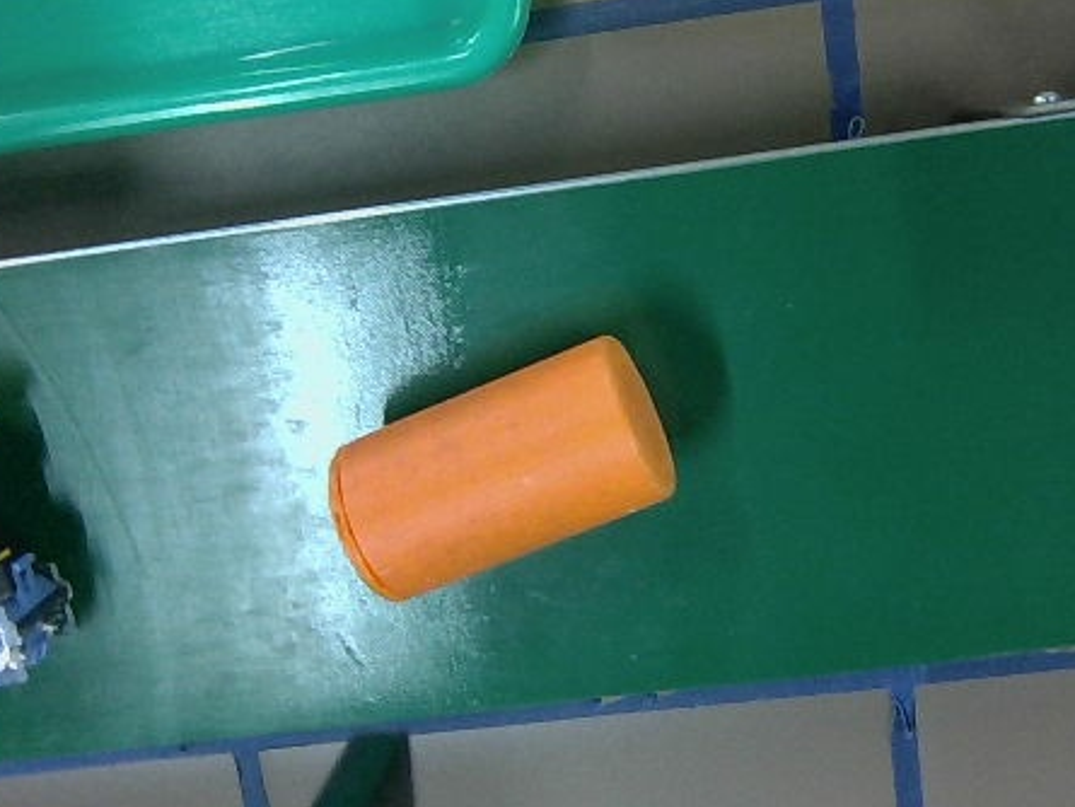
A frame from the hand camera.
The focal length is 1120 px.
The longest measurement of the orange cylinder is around 89 millimetres.
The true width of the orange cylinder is 46 millimetres.
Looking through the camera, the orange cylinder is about 288 millimetres away.
